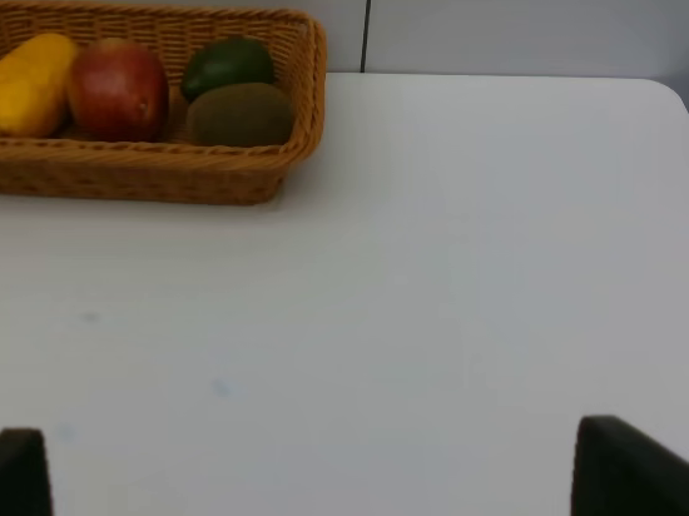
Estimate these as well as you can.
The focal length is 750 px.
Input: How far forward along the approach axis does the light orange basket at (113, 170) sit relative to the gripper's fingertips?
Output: approximately 40.2 centimeters
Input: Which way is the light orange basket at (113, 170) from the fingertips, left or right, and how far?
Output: left: 12.0 centimeters
